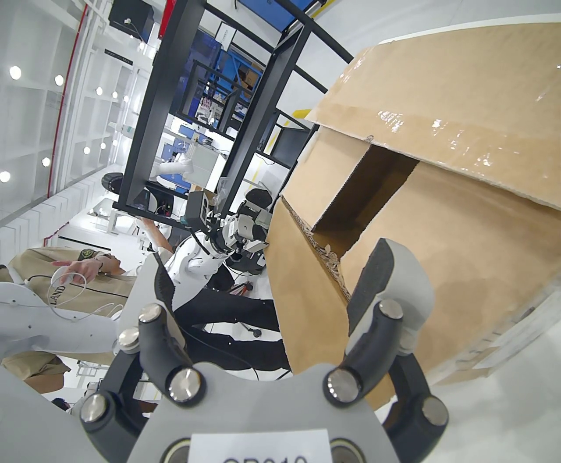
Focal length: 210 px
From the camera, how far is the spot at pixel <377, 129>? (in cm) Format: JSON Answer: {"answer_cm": 19.3}
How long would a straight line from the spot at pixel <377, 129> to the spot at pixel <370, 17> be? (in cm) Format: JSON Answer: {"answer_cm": 229.2}
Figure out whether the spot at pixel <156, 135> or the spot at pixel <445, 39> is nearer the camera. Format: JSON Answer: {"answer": "spot at pixel <445, 39>"}
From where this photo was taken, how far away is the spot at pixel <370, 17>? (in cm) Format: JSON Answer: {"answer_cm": 154.2}
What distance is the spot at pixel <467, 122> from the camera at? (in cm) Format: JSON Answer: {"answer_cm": 12.7}
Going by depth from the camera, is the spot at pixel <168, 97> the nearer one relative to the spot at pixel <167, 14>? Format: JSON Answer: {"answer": false}
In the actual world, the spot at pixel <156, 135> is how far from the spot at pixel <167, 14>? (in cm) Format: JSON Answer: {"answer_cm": 36.9}
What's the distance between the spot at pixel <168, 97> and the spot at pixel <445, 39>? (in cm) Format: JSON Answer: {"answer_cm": 84.7}
